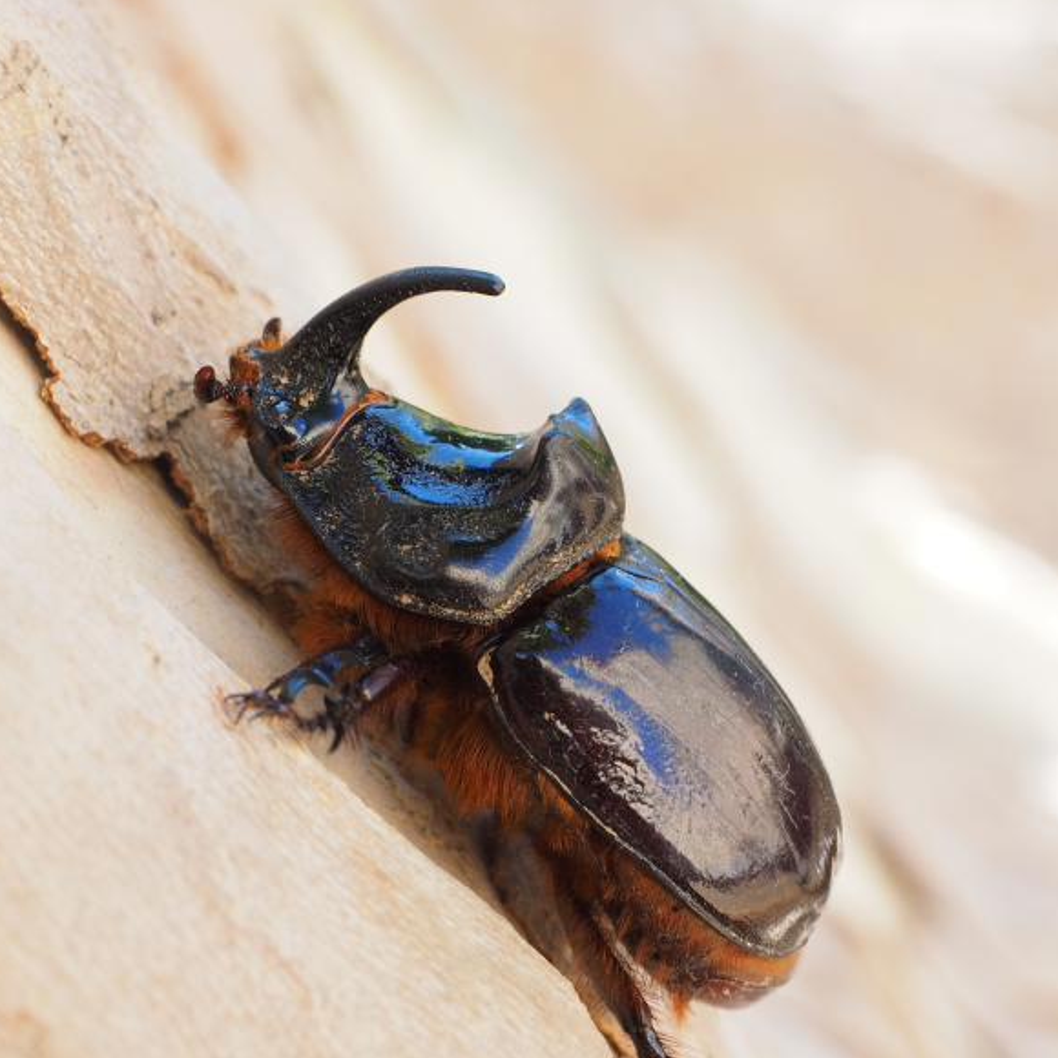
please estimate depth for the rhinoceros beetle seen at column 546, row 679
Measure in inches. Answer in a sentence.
From where the picture was taken, the rhinoceros beetle seen at column 546, row 679 is about 2.7 in away.

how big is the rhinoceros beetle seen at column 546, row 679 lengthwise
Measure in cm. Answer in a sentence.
The longest measurement of the rhinoceros beetle seen at column 546, row 679 is around 3.5 cm.

